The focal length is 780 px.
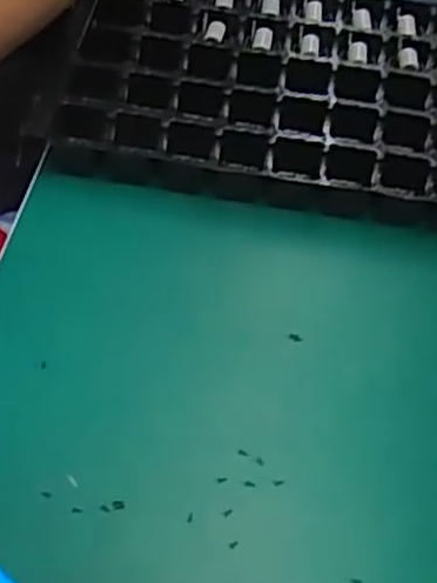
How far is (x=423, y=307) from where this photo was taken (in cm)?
44.6

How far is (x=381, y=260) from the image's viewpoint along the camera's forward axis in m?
0.466

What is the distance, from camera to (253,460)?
1.266 ft

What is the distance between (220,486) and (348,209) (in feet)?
0.619

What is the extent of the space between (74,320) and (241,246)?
0.107 metres

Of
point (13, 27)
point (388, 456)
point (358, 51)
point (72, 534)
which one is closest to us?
point (72, 534)

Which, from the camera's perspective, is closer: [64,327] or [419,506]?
[419,506]

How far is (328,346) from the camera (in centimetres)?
43.3

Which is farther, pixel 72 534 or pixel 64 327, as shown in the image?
pixel 64 327

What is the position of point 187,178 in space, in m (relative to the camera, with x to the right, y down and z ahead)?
(-0.019, -0.067, 0.477)

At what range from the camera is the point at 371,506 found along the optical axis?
0.379 metres

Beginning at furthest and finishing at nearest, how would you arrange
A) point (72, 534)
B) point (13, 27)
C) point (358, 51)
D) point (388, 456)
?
point (358, 51), point (13, 27), point (388, 456), point (72, 534)

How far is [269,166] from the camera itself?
0.475 metres

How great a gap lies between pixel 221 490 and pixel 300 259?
5.99 inches

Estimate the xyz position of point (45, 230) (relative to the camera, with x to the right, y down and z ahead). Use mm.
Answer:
(-102, -35, 463)

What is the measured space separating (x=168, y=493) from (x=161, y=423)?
0.038 m

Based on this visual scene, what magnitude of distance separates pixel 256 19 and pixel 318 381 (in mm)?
265

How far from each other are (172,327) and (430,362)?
0.469ft

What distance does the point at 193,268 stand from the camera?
45.3cm

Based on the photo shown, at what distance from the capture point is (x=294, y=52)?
53.5 centimetres

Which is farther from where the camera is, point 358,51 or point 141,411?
point 358,51

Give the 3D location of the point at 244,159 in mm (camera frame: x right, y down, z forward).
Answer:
(16, -80, 486)

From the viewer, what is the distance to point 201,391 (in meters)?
0.408
